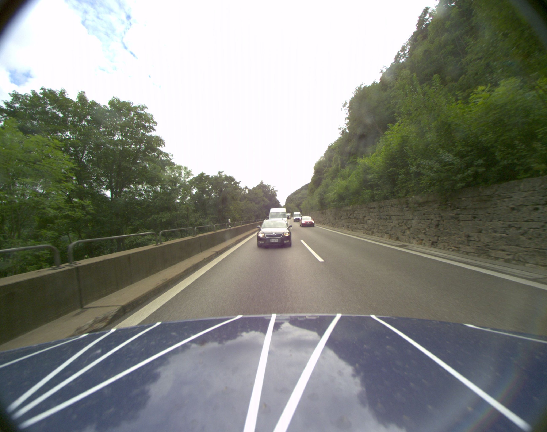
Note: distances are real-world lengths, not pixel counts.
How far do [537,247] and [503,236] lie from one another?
757 mm

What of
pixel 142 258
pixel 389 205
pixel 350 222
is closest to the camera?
pixel 142 258

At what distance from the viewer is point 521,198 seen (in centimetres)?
506

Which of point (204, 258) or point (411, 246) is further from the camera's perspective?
point (411, 246)

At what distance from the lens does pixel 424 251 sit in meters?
7.72

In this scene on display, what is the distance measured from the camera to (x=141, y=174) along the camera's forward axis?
15812mm

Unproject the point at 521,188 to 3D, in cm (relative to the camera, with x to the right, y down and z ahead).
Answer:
(656, -79, 510)

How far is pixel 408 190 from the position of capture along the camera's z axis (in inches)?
389

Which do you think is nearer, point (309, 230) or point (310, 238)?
point (310, 238)

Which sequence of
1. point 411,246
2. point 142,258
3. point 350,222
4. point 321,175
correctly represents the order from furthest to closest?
point 321,175, point 350,222, point 411,246, point 142,258

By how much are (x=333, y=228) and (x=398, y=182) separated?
10.8 m

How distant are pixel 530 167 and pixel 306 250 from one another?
7.22m

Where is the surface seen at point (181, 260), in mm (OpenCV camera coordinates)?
(-3161, 1435, 6519)

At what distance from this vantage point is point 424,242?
8.00 meters

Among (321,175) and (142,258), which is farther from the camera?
(321,175)

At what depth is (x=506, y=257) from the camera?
510cm

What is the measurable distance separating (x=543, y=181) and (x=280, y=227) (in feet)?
30.6

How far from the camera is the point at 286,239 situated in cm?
1051

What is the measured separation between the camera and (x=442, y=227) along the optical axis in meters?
7.26

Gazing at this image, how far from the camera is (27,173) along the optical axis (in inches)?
333

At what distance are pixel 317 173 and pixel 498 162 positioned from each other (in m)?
71.9

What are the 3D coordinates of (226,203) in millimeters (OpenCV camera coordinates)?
(-7346, -2196, 29530)

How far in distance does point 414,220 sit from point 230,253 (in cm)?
867
